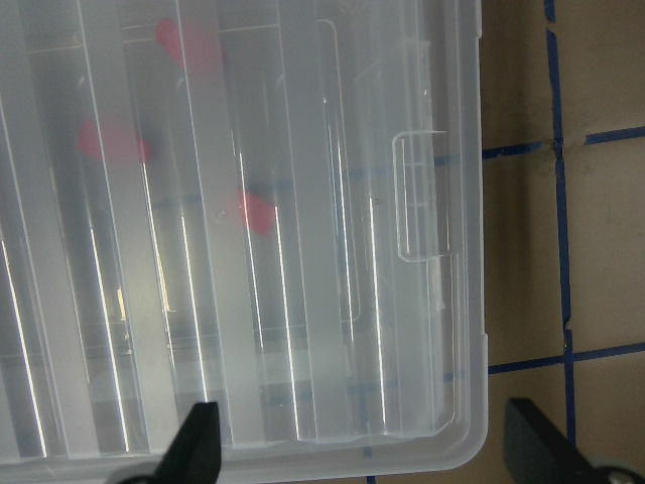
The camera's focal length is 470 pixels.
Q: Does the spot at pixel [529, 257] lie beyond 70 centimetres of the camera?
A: no
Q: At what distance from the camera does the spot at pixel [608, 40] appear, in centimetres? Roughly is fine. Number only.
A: 47
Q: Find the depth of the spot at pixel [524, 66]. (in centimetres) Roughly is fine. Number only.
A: 47
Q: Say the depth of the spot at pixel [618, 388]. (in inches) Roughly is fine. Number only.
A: 21
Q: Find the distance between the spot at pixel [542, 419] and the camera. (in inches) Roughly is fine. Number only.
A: 5
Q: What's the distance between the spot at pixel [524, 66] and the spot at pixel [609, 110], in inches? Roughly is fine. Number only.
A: 4
